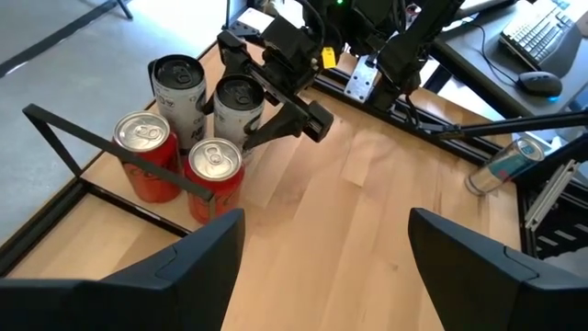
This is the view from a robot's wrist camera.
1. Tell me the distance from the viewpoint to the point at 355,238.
approximately 492 mm
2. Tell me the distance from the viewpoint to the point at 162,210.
approximately 395 mm
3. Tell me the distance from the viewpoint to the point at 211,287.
approximately 77 mm
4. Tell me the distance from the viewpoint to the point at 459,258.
approximately 76 mm
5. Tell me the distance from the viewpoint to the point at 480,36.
approximately 845 mm
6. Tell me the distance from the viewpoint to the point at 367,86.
approximately 675 mm
